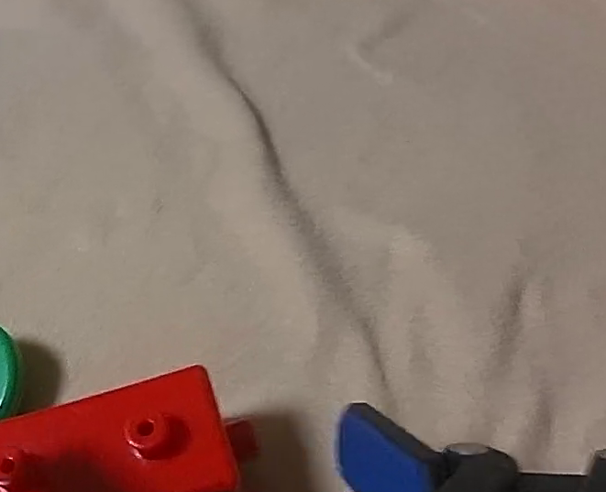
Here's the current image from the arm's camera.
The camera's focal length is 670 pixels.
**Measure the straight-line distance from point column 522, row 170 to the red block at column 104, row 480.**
226 millimetres

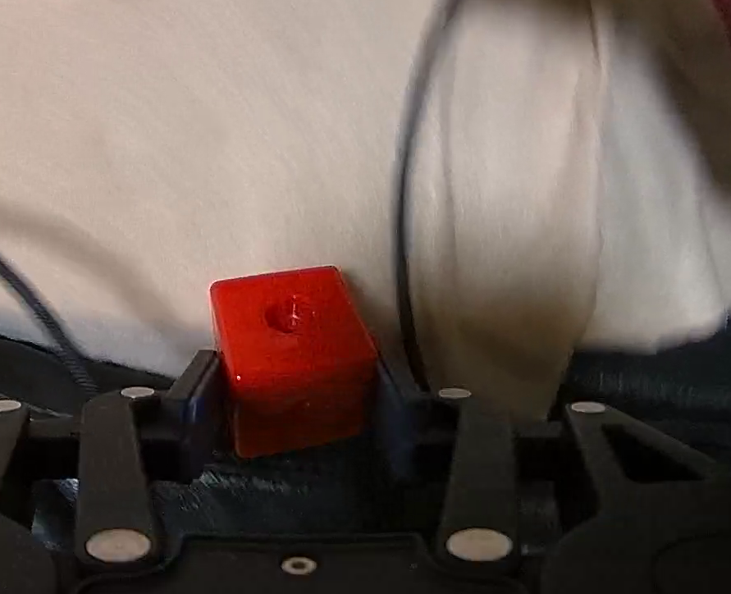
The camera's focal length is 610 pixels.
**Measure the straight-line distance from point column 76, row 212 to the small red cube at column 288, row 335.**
68 millimetres

